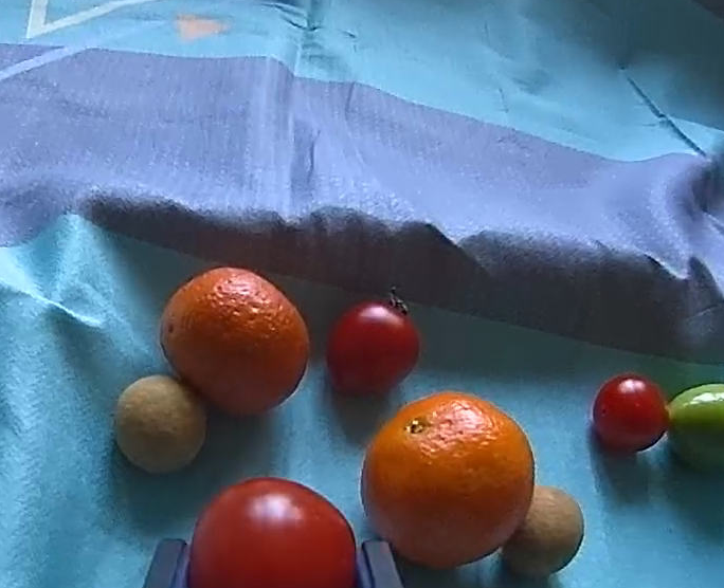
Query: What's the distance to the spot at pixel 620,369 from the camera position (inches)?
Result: 9.3 in.
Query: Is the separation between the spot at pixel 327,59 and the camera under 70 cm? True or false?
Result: True.
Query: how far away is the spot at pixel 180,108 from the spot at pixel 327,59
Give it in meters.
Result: 0.097 m.
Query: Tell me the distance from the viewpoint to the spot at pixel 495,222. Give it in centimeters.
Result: 23.3 cm.
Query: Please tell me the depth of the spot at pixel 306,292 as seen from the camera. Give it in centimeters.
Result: 20.8 cm.
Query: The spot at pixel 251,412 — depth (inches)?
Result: 6.9 in.
